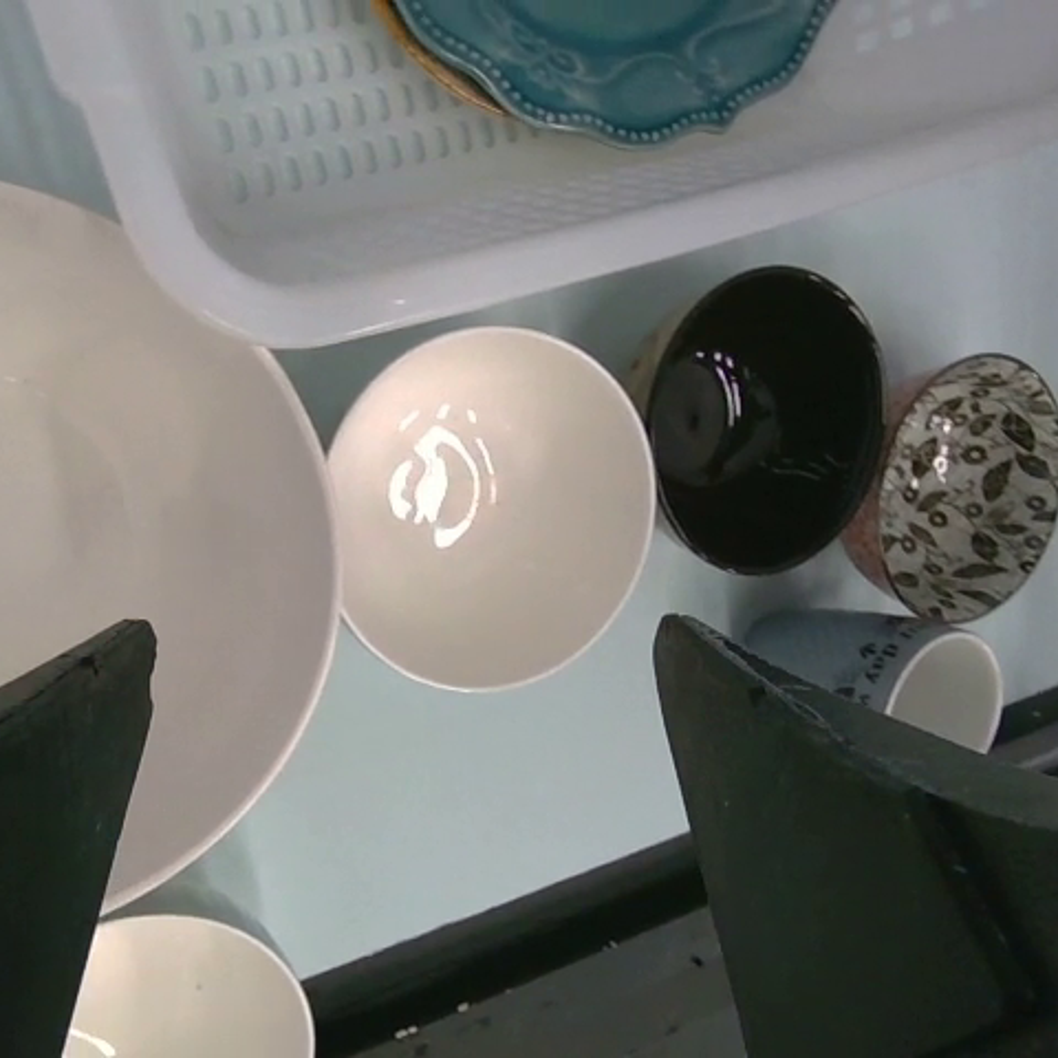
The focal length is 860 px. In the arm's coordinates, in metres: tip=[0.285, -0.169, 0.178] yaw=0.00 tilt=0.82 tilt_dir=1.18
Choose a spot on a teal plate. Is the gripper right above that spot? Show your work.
Teal plate: at (627, 56)
Where the gripper would land: (269, 550)
Offset right in the image ≈ 0.136 m
Offset up in the image ≈ 0.161 m
Image right, in the arm's axes = (cos(yaw), sin(yaw)) = (cos(0.00), sin(0.00)) = (1.000, 0.000)
Image up, in the arm's axes = (-sin(yaw), cos(yaw)) = (0.000, 1.000)
Move = offset right * image right + offset up * image up = 0.136 * (1.000, 0.000) + 0.161 * (0.000, 1.000) = (0.136, 0.161) m
Goal = tip + move = (0.285, -0.169) + (0.136, 0.161) = (0.421, -0.008) m
Distance to move = sqrt(0.136^2 + 0.161^2) = 0.211 m
Lined up (within 0.02 m)? 0.211 >= 0.02, so no
